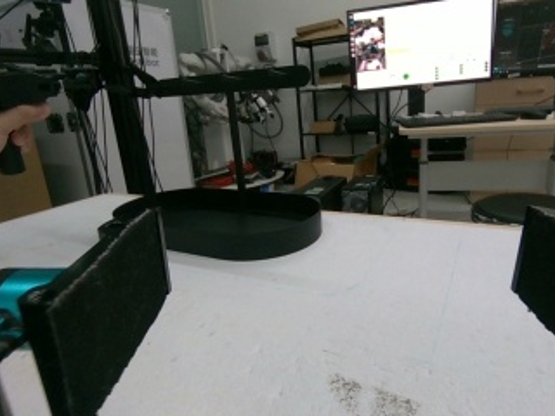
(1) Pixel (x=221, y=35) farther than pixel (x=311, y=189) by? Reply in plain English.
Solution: Compared with pixel (x=311, y=189), pixel (x=221, y=35) is farther from the lens by 1.90 meters.
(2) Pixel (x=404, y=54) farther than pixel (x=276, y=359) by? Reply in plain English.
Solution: Compared with pixel (x=276, y=359), pixel (x=404, y=54) is farther from the lens by 1.39 meters.
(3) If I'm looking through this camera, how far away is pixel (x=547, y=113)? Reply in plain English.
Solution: The z-distance from the camera to pixel (x=547, y=113) is 1.37 meters.
